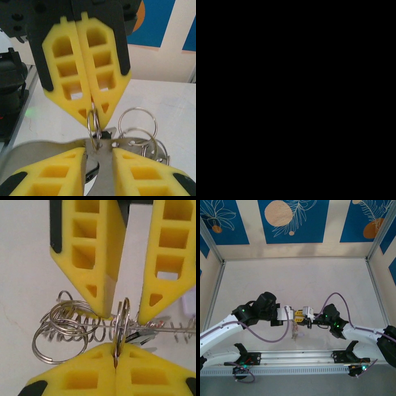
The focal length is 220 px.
### What side-to-side motion aligns the claw with the whitish tag at 191,305? Round it.
9 cm right.

### Along the direction of approach, how far does the whitish tag at 191,305 lie ahead of the tips? Round it.
16 cm.

